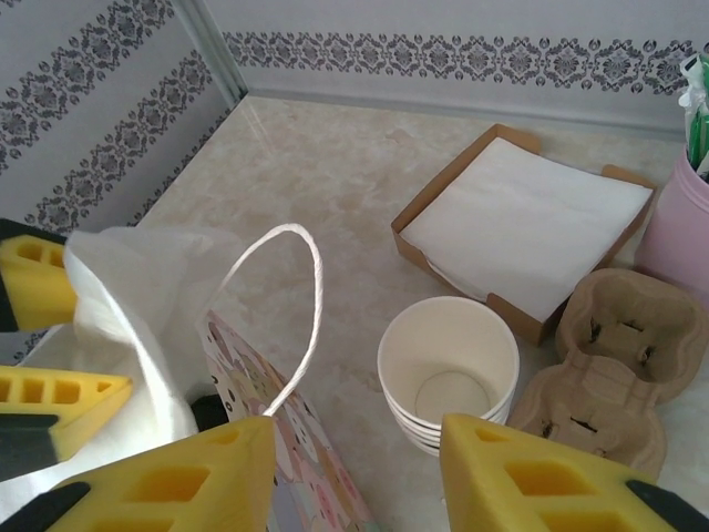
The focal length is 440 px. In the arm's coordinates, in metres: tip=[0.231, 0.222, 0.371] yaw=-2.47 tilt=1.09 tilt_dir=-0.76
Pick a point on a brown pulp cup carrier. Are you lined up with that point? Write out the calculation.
Brown pulp cup carrier: pixel (605, 366)
Going straight down, the gripper lands: below the image
Gap right in the image: about 0.135 m
Gap up in the image: about 0.116 m
Image right, in the arm's axes = (cos(yaw), sin(yaw)) = (cos(-2.47), sin(-2.47)) = (-0.783, -0.622)
Image up, in the arm's axes = (-sin(yaw), cos(yaw)) = (0.622, -0.783)
Move = gap right * image right + gap up * image up = 0.135 * (-0.783, -0.622) + 0.116 * (0.622, -0.783) = (-0.034, -0.175) m
Goal = tip + move = (0.231, 0.222) + (-0.034, -0.175) = (0.197, 0.047) m
Distance to move = sqrt((-0.034)^2 + (-0.175)^2) = 0.178 m
Lined up (within 0.02 m)? 0.178 >= 0.02, so no
